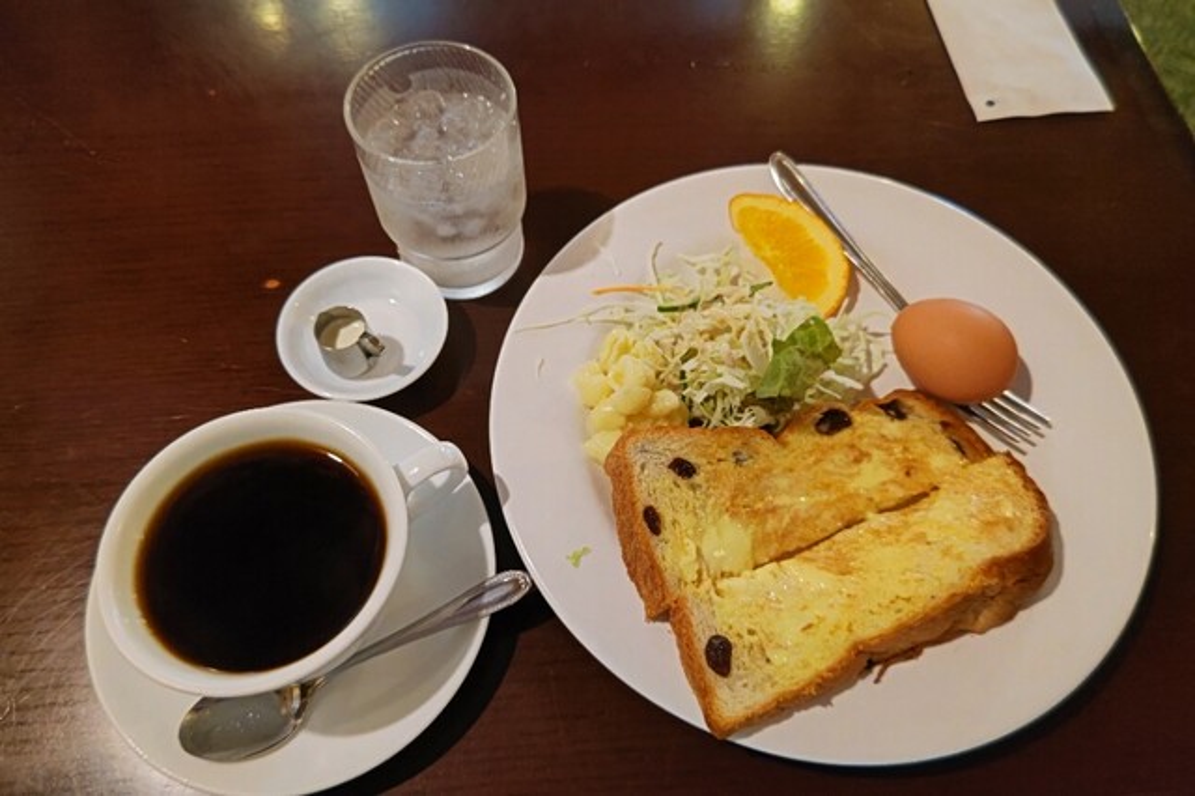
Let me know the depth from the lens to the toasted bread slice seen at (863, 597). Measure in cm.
45.3 centimetres
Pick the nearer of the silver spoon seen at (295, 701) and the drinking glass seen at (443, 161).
the silver spoon
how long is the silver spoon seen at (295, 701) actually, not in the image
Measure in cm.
12.9 centimetres
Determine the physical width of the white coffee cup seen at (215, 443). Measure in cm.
9.2 centimetres
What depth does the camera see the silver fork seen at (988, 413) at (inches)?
20.0 inches
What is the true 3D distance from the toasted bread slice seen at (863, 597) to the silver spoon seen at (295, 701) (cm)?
20.1 centimetres
